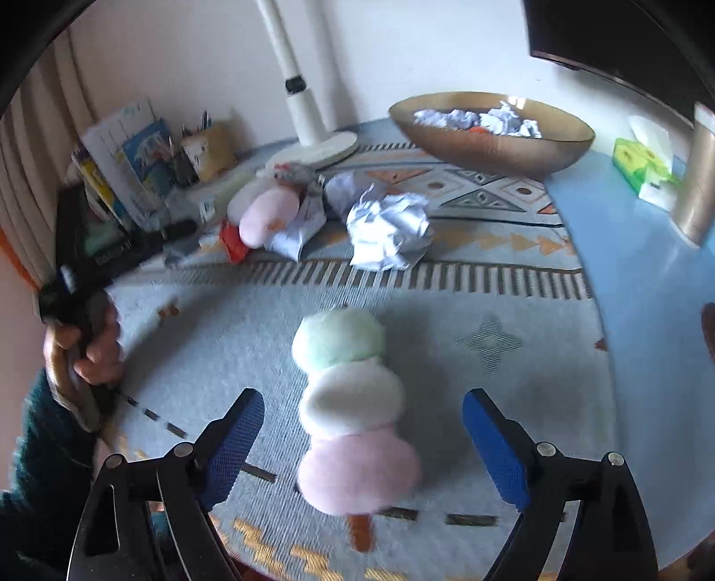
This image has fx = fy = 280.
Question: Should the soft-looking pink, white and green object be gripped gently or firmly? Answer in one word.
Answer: Gently

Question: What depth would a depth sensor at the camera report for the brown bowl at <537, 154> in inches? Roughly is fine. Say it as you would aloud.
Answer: eight inches

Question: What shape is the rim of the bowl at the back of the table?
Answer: Round

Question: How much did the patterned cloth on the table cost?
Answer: The photo can't show what the cloth cost.

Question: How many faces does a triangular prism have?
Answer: Five faces

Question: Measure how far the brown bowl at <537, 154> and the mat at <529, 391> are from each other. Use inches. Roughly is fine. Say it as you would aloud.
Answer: nine inches

